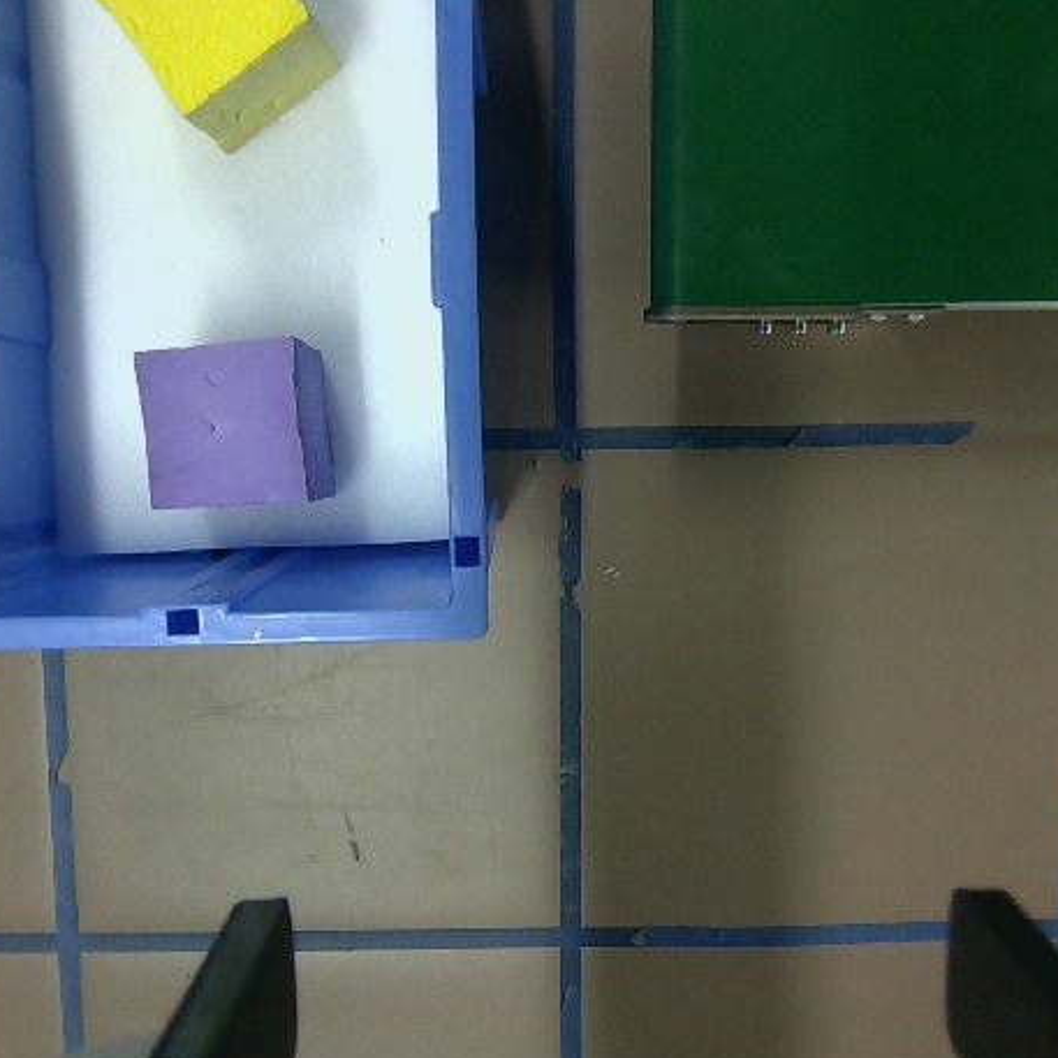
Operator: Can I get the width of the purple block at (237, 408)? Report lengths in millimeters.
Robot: 67
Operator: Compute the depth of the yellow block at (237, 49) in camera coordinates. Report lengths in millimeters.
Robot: 373
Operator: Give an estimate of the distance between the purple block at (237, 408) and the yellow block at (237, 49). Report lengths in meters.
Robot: 0.124
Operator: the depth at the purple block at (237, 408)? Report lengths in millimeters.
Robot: 388
